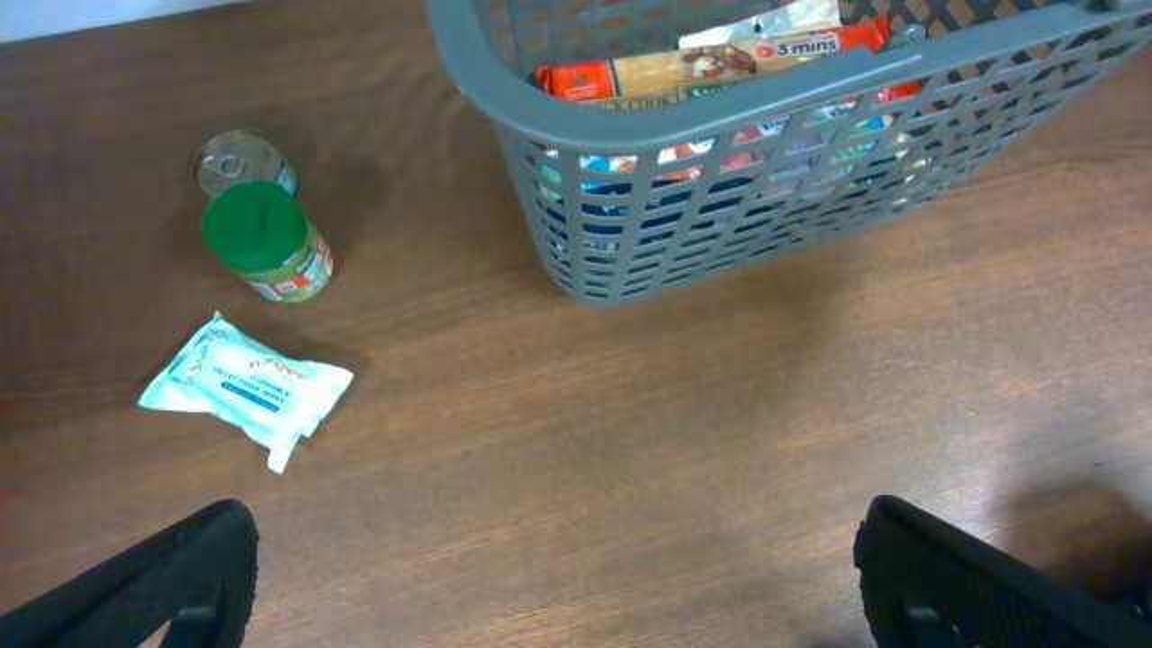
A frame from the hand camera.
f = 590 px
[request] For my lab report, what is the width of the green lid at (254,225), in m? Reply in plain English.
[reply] The estimated width of the green lid at (254,225) is 0.06 metres.
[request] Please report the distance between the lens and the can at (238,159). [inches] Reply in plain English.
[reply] The camera sees the can at (238,159) at a depth of 19 inches.
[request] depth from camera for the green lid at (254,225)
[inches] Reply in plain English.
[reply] In this image, the depth of the green lid at (254,225) is roughly 16 inches.
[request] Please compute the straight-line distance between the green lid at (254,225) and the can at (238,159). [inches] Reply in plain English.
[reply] Taking depth into account, the green lid at (254,225) and the can at (238,159) are 5 inches apart.
